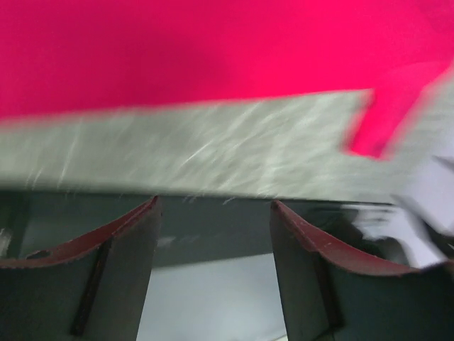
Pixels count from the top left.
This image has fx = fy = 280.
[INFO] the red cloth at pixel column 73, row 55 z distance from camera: 18.0 centimeters
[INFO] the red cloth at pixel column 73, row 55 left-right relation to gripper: left
